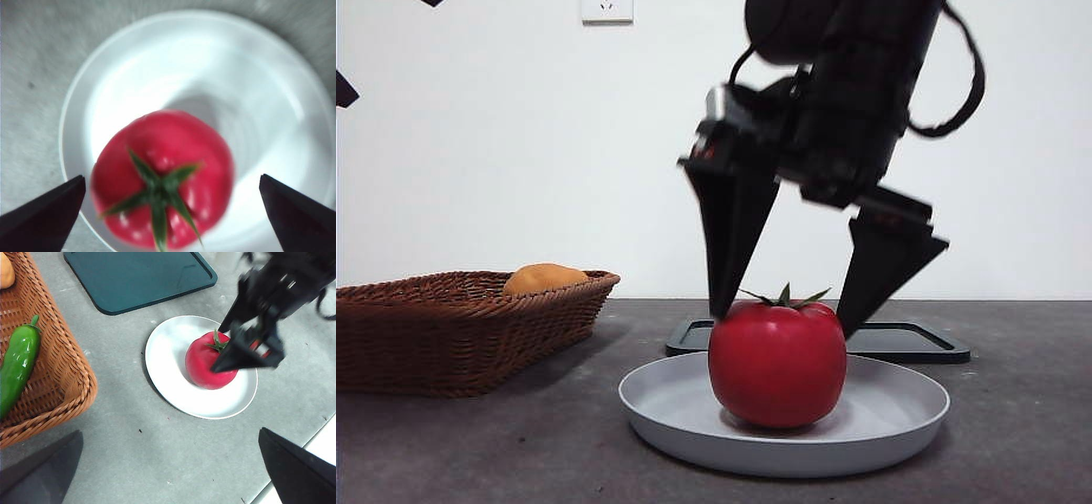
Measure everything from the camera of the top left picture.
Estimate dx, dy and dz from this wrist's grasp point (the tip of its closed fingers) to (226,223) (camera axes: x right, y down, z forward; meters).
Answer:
(0.038, 0.042, 0.051)

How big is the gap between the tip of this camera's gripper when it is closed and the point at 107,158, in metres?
0.037

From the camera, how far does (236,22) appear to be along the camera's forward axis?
0.140m

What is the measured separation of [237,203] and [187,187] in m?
0.076

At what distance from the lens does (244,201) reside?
0.169 m

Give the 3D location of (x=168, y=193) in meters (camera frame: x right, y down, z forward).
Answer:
(-0.002, 0.032, 0.111)

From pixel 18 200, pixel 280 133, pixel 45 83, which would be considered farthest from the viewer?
pixel 18 200

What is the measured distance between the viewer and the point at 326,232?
76 millimetres

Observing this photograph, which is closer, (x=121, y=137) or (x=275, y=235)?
(x=121, y=137)

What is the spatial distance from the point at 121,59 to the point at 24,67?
0.089 metres

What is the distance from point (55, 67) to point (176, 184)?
0.143 m

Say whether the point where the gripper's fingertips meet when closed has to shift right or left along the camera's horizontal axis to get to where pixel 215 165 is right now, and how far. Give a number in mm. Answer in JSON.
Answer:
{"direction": "right", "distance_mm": 20}

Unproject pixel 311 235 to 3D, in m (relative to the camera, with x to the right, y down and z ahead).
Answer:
(0.049, 0.039, 0.083)

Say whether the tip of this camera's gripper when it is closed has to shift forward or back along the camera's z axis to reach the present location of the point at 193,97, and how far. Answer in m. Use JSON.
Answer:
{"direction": "forward", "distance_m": 0.042}

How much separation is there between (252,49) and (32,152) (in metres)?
0.192

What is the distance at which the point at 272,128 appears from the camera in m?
0.157

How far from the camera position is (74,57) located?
18.4cm

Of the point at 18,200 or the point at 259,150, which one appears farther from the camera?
the point at 18,200

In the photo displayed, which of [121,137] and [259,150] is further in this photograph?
[259,150]

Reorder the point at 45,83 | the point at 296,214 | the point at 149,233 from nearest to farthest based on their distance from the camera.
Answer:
the point at 296,214 < the point at 149,233 < the point at 45,83

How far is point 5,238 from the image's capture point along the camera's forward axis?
7.2cm

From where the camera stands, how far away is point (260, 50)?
0.477 ft

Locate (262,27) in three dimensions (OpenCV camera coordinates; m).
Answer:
(0.059, -0.063, 0.154)

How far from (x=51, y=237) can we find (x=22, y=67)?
0.508 feet

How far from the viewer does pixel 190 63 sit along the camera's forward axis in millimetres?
162

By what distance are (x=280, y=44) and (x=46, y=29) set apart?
6.70 inches

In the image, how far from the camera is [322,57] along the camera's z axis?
0.493 feet
